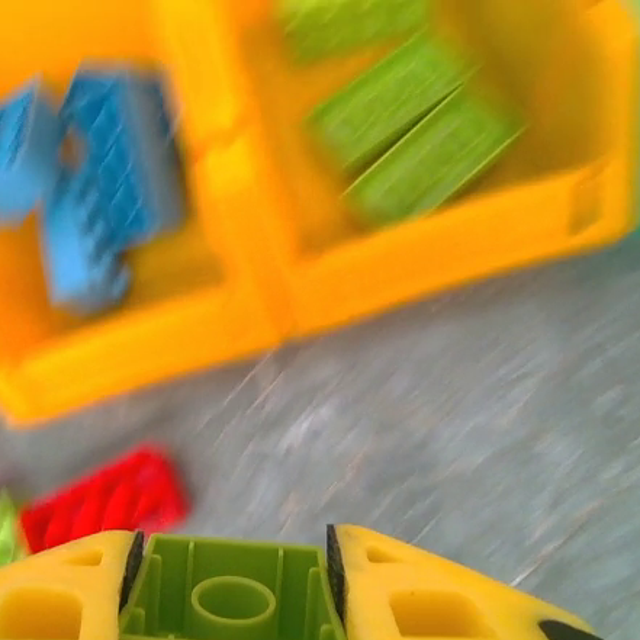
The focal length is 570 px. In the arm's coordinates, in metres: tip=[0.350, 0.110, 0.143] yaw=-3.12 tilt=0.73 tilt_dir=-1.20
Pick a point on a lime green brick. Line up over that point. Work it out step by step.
Lime green brick: pixel (230, 588)
Spot straight below the gripper: (240, 556)
Gap right in the picture ≈ 0.002 m
Gap up in the picture ≈ -0.003 m
Picture right, in the arm's axes = (cos(yaw), sin(yaw)) = (cos(-3.12), sin(-3.12)) = (-1.000, -0.022)
Picture up, in the arm's axes = (-sin(yaw), cos(yaw)) = (0.022, -1.000)
Move = gap right * picture right + gap up * picture up = 0.002 * (-1.000, -0.022) + (-0.003) * (0.022, -1.000) = (-0.002, 0.003) m
Goal = tip + move = (0.350, 0.110) + (-0.002, 0.003) = (0.348, 0.113) m
Distance to move = sqrt((-0.002)^2 + 0.003^2) = 0.004 m
Lined up before moving (within 0.02 m)? 0.004 < 0.02, so yes
